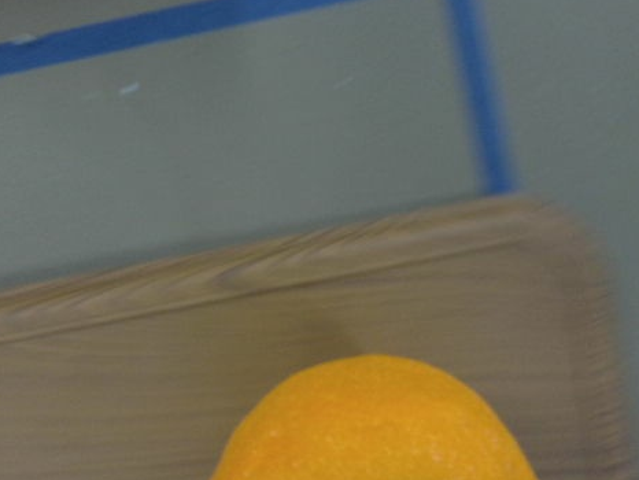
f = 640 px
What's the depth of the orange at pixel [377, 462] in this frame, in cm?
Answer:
Looks like 13.5 cm.
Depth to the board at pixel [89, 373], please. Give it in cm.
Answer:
Somewhere near 18.1 cm.
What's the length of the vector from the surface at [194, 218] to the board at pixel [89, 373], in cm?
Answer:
I get 5.4 cm.
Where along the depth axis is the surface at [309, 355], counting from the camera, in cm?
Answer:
Looks like 18.4 cm.
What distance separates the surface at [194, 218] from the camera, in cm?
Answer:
Around 19.7 cm.
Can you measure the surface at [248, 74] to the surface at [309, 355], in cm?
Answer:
About 8.9 cm.
